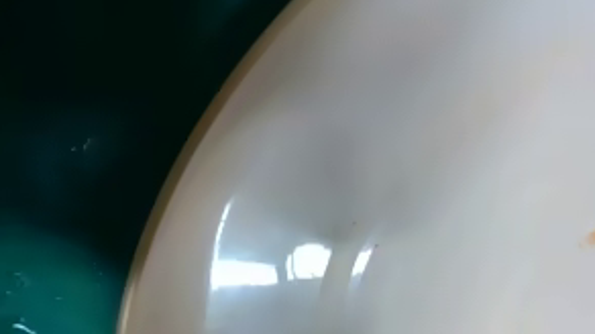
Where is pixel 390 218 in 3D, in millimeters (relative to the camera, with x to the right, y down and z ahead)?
(16, 9, 115)

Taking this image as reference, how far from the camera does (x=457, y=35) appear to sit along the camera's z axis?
104 mm

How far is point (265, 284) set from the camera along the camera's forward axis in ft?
0.371

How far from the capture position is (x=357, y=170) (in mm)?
109

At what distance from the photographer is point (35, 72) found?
0.315 ft

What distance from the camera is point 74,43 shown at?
0.313 ft

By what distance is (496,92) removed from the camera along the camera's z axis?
11.0 cm

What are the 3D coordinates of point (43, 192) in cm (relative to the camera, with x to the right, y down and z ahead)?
(-4.0, 0.4, 10.4)

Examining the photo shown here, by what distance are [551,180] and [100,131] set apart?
79 mm

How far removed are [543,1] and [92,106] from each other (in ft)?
0.235

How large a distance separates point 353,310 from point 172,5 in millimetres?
62

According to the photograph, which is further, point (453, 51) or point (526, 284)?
point (526, 284)

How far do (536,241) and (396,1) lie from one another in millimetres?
55

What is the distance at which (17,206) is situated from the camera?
0.341 ft

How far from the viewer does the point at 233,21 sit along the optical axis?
99 millimetres

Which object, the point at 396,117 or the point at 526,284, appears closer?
the point at 396,117

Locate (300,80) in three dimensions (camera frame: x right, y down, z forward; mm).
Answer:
(0, -13, 101)

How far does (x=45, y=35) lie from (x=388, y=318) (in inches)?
3.00

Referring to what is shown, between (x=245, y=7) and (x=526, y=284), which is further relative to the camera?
(x=526, y=284)

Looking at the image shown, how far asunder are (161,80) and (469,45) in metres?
0.048

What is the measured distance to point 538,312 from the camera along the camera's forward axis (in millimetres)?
132
